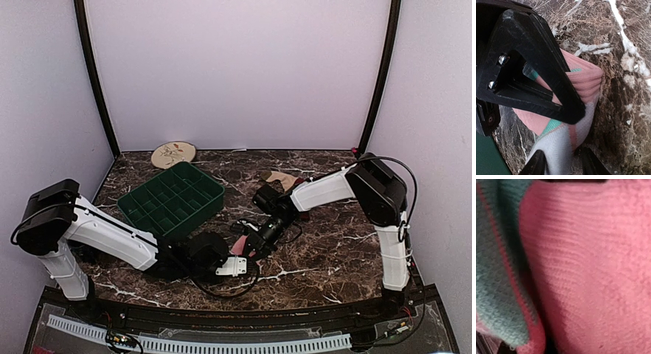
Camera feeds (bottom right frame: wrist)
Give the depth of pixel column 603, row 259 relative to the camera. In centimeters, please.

6.3 centimeters.

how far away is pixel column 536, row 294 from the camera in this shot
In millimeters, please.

81 millimeters.

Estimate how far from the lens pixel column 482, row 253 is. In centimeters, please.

7.0 centimeters.

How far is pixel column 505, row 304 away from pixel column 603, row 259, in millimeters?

31 millimeters.

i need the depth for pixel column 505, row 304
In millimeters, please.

76 millimeters.

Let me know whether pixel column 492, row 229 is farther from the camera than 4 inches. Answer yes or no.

No.

